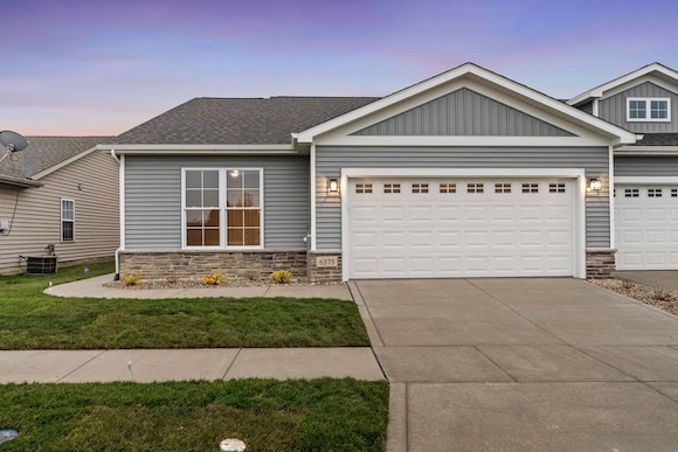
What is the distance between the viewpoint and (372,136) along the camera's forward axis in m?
9.45

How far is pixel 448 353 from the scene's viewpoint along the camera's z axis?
4847 mm

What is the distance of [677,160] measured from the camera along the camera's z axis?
426 inches

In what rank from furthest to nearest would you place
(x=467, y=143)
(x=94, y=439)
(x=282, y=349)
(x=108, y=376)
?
1. (x=467, y=143)
2. (x=282, y=349)
3. (x=108, y=376)
4. (x=94, y=439)

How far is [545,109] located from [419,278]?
4912 millimetres

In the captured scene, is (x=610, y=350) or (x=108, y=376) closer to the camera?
(x=108, y=376)

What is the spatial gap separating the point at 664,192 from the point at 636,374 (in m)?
9.08

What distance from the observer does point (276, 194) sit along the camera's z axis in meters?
10.5

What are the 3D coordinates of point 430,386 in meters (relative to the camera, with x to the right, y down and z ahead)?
(0.87, 1.52, 3.88)

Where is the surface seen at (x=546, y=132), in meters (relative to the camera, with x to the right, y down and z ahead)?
(4.89, -2.21, 9.60)

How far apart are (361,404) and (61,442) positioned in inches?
84.9

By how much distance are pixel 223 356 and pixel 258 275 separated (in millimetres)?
5744

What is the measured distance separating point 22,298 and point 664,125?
54.8 ft

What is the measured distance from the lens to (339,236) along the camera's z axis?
9.46 m

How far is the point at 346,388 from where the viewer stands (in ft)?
12.1

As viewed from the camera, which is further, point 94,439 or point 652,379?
point 652,379

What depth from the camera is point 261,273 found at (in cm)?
1034

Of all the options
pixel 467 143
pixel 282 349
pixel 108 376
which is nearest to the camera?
pixel 108 376

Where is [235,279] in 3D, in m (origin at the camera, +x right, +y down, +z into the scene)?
(-2.58, 1.34, 10.08)

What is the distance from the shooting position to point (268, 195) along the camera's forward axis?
10427 millimetres

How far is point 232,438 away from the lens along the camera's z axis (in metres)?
2.83

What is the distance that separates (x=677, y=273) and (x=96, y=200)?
66.4 feet

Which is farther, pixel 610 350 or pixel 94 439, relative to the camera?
pixel 610 350
